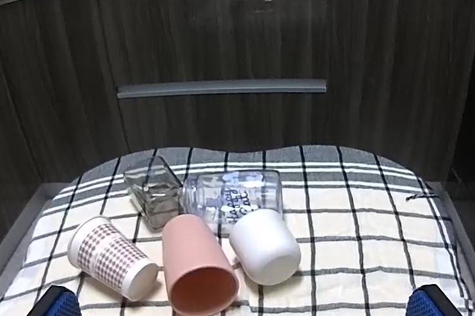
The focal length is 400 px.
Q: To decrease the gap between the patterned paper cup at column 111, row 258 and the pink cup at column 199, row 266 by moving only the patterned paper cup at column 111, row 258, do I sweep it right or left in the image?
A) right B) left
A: A) right
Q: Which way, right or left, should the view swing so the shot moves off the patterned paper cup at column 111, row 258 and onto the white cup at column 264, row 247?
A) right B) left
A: A) right
